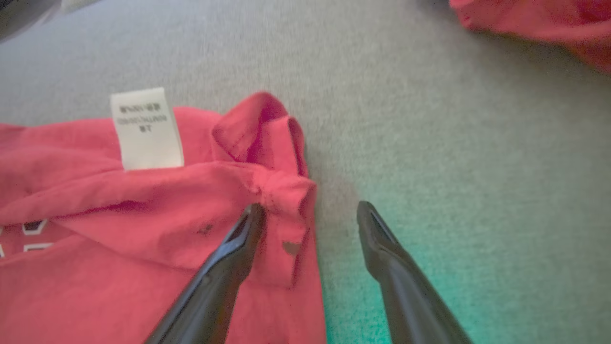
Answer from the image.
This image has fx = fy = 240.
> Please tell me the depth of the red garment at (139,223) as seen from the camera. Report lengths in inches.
It's about 4.1 in away.
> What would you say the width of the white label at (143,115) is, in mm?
Roughly 26 mm.
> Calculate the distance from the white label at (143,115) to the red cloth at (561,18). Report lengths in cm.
Roughly 18.8 cm in a straight line.
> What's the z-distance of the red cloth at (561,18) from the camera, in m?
Estimated at 0.096 m.
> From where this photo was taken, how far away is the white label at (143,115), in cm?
It's about 9.8 cm away.
